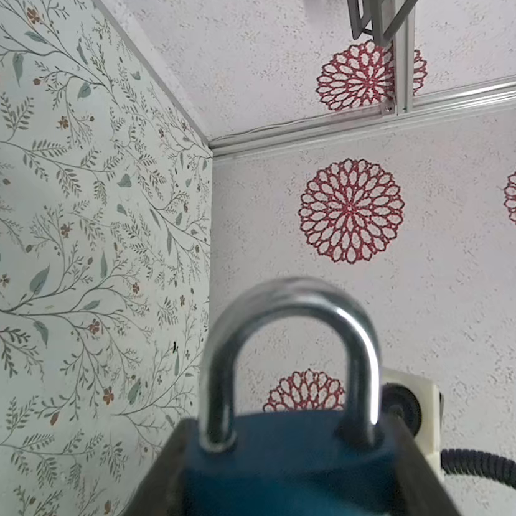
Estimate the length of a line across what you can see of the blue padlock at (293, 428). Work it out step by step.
Actual span ≈ 3.5 cm
Edge pixels: (199, 428), (380, 428)
Span in the image = 380 − 199 = 181 px
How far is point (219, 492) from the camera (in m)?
0.071
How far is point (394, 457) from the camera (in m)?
0.078
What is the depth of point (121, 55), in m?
0.610
